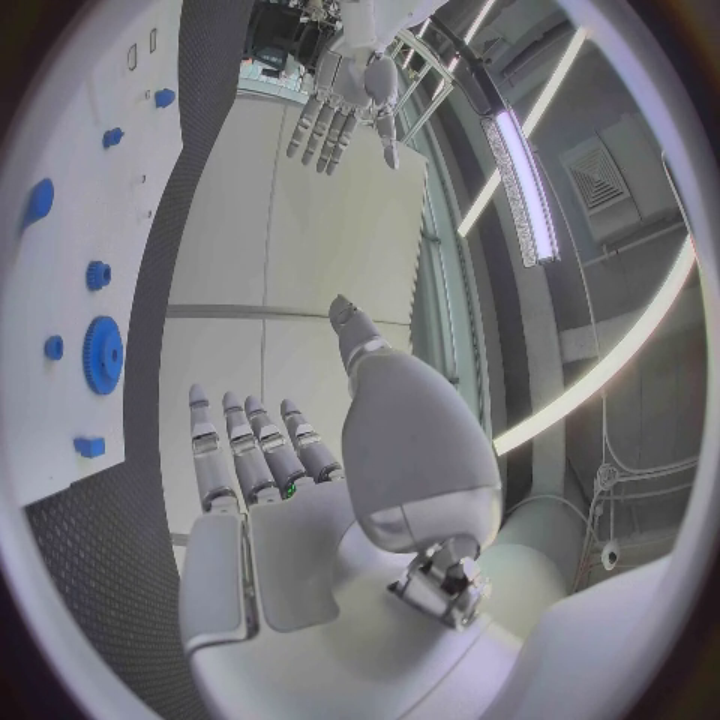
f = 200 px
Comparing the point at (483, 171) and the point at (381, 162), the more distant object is the point at (483, 171).
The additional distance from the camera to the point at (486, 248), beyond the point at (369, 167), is 3.0 ft.
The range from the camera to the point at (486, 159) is 5.6 ft.
